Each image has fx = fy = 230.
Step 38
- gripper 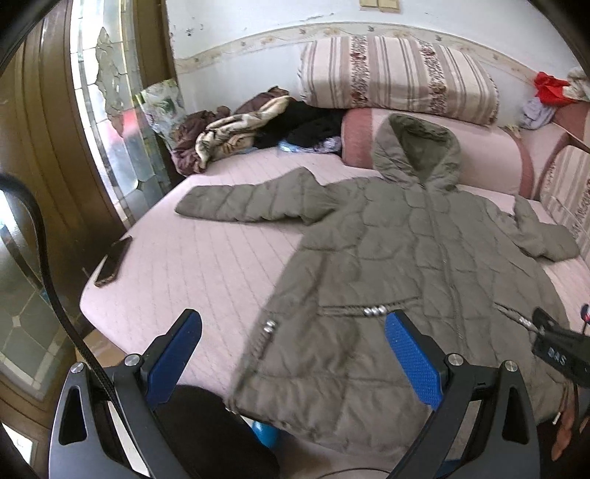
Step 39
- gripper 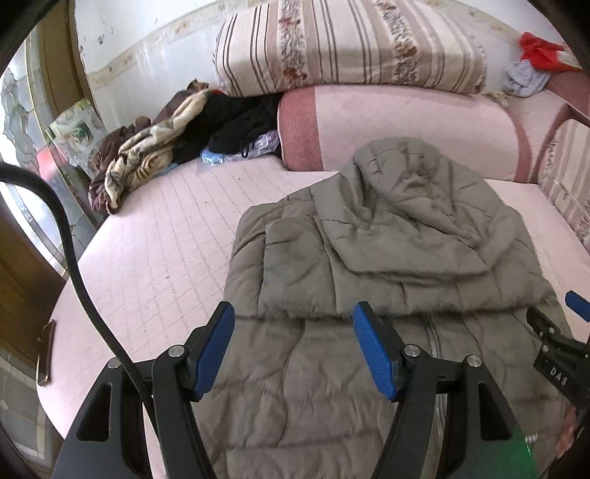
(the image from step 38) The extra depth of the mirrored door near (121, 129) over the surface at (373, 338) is 45.3 cm.
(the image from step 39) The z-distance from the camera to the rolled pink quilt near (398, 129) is 45.1 cm.
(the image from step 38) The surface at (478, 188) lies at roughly 58.1 cm from the camera.
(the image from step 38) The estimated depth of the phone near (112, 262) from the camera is 41.7 cm.
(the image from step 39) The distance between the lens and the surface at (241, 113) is 58.6 cm.
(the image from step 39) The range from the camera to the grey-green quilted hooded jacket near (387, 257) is 18.8 cm.
